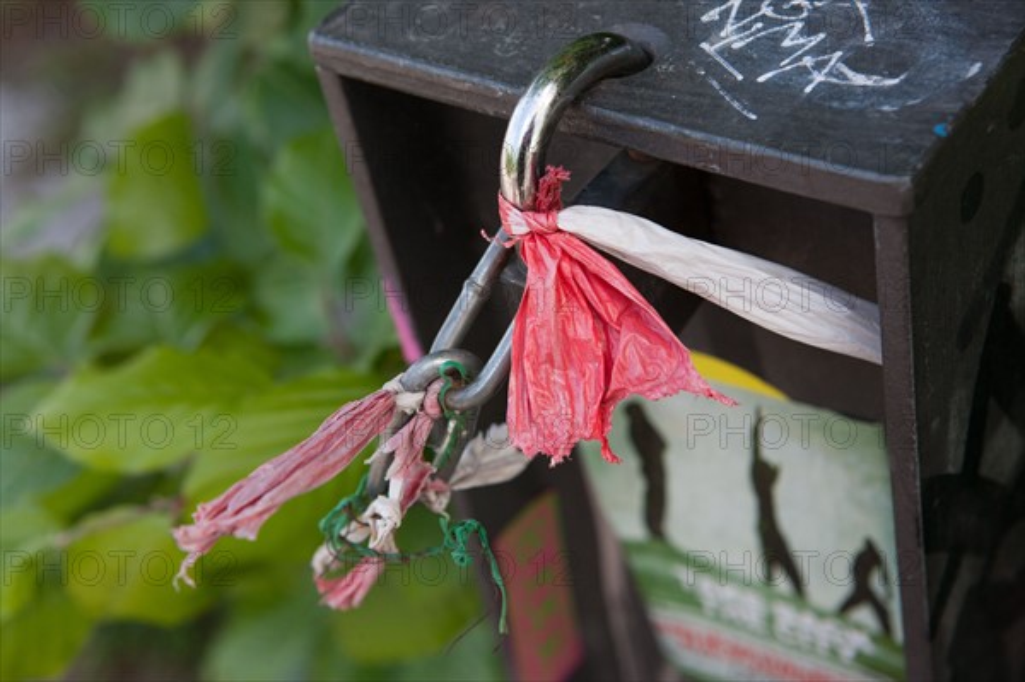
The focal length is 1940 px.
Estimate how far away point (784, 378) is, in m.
0.65
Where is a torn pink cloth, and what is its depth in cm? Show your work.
Position in the image: (581, 337)
Edges: (544, 176), (615, 460)
Size in the image = sqrt((615 - 544)**2 + (460 - 176)**2) = 293 px
Physical size ~ 8.1 cm
Depth = focal length * physical size / size in the image = 1940 * 8.1 / 293 = 53.6 cm
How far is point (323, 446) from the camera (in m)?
0.55
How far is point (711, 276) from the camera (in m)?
0.54
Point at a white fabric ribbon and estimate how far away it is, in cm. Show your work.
Position in the image: (737, 282)
Edges: (559, 214), (880, 344)
Size in the image = sqrt((880 - 559)**2 + (344 - 214)**2) = 346 px
Physical size ~ 9.7 cm
Depth = focal length * physical size / size in the image = 1940 * 9.7 / 346 = 54.4 cm
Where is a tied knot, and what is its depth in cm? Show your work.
Position in the image: (540, 211)
Edges: (506, 243), (568, 171)
Size in the image = sqrt((568 - 506)**2 + (243 - 171)**2) = 95 px
Physical size ~ 2.6 cm
Depth = focal length * physical size / size in the image = 1940 * 2.6 / 95 = 53.1 cm
